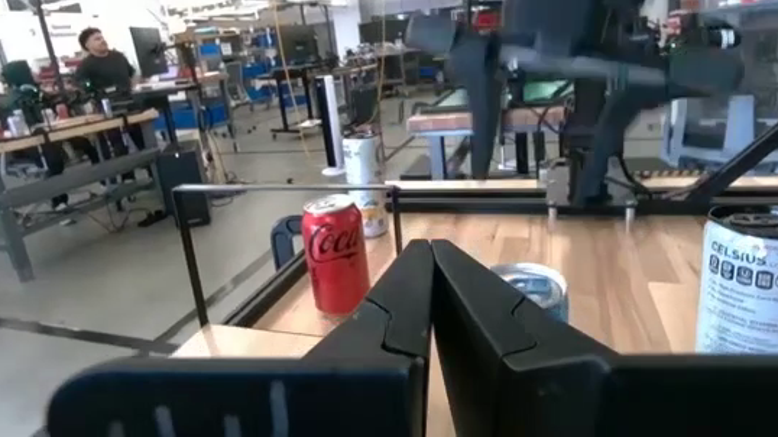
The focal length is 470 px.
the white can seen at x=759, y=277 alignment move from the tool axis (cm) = right: 19.3, down: 8.1
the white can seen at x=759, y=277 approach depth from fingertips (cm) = 12.6
